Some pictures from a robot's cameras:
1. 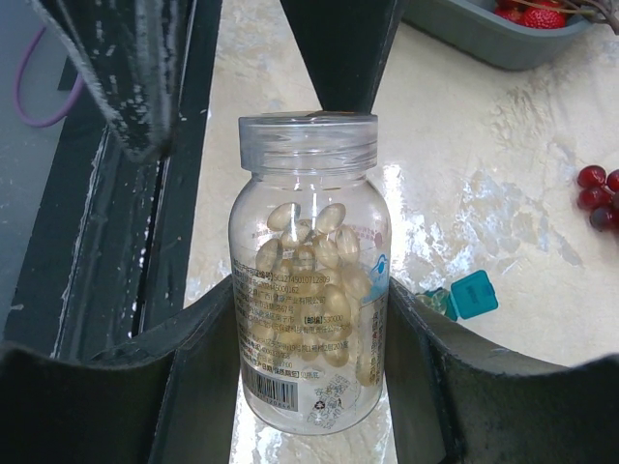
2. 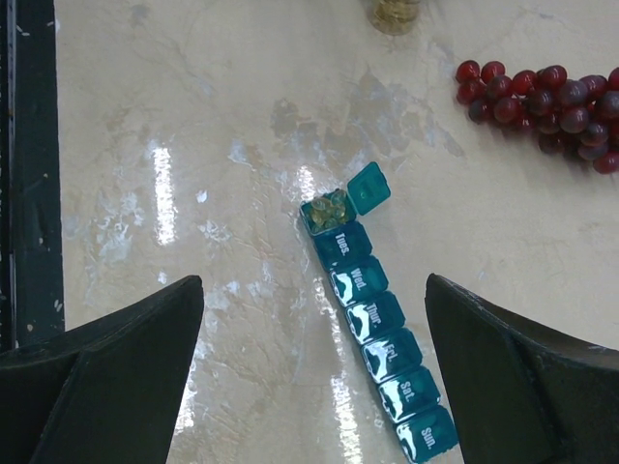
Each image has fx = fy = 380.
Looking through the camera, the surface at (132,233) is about 29.3 centimeters away.
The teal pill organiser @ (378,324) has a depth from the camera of 27.2 centimeters.
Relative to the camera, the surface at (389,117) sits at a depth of 33.9 centimeters.
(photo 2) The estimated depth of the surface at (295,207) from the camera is 31.1 centimeters.
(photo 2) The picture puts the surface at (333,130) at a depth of 33.0 centimeters.
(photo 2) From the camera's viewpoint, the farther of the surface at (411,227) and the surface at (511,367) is the surface at (411,227).
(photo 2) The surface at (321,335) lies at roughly 28.9 centimeters from the camera.
